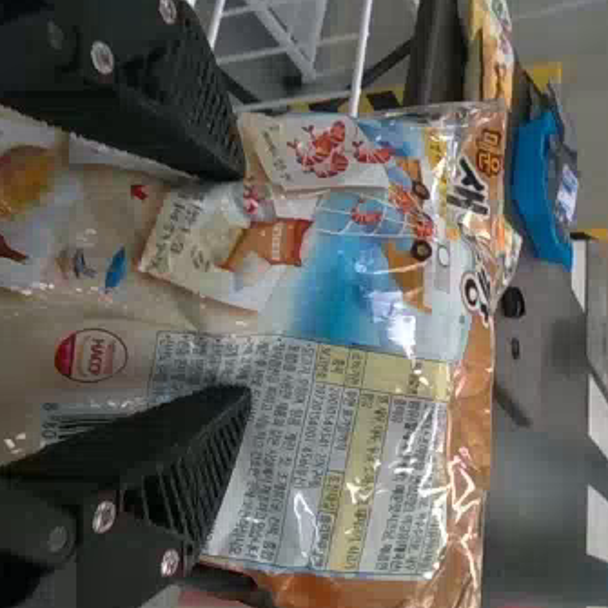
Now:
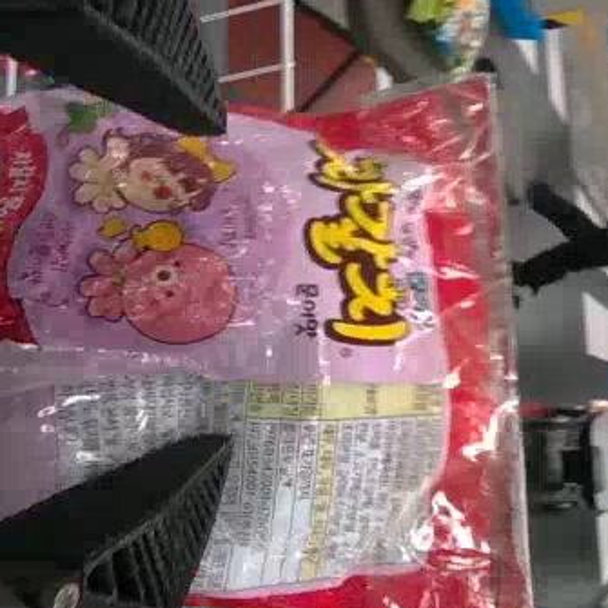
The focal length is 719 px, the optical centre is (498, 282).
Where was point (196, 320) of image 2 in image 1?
moved
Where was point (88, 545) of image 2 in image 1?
on the gripper
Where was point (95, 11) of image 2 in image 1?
on the gripper
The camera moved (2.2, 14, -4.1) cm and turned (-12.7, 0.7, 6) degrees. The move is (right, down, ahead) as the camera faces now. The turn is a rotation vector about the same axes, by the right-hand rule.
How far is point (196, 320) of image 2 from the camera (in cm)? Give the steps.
Same point in image 1: it moved, so can't triangulate
Depth by eye ≈ 17.3 cm
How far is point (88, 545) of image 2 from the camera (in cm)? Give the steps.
Same point in image 1: it moves with the camera, so can't triangulate
Depth by eye ≈ 11.0 cm
